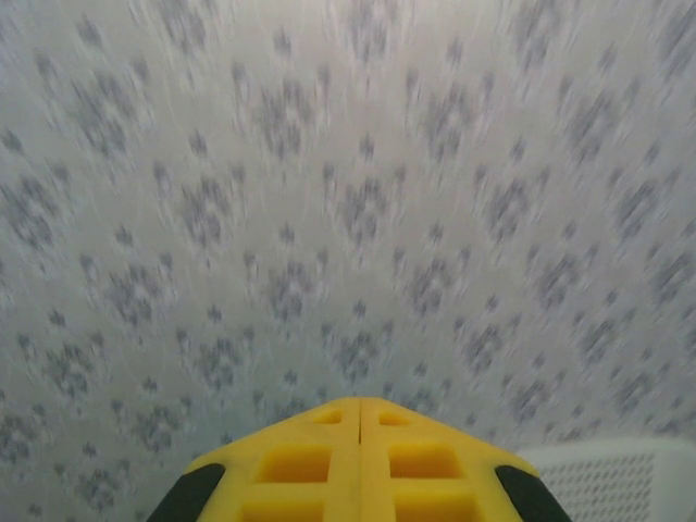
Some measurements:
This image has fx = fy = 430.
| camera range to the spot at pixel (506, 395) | 411 mm |
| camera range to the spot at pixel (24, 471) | 365 mm |
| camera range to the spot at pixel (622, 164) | 339 mm |
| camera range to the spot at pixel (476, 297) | 365 mm |
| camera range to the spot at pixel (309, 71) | 281 mm |
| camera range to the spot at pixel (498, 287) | 364 mm |
